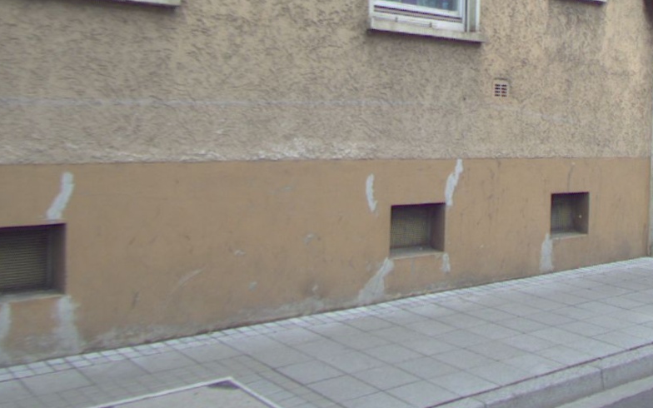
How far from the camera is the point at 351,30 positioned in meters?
5.83

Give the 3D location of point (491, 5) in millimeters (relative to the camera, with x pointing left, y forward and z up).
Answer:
(-1368, 6662, 1577)

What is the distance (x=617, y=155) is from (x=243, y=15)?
4.33 meters

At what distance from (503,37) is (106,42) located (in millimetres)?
3434

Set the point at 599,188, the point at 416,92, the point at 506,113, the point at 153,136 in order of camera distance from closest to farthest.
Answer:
the point at 153,136
the point at 416,92
the point at 506,113
the point at 599,188

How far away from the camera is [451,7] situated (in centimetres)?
655

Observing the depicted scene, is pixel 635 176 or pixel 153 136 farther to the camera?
pixel 635 176

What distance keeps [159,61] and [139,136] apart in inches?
18.0

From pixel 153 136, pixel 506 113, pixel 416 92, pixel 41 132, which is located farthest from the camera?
pixel 506 113

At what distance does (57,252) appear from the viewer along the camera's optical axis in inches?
193

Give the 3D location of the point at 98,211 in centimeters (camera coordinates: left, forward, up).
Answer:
(131, 489, -4)

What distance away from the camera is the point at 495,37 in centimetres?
674

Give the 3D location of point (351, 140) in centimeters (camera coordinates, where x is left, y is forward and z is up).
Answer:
(-19, 596, 45)

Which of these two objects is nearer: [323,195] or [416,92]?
[323,195]

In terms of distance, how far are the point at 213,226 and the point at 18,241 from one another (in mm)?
1146

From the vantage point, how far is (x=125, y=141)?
4.93 meters

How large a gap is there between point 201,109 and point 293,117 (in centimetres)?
70

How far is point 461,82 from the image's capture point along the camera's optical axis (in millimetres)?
6544

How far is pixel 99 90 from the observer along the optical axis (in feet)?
15.8

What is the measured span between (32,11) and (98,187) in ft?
3.33

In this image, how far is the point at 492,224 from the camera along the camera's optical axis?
22.6ft

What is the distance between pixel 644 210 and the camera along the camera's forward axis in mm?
8250

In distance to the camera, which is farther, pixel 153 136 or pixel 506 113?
pixel 506 113
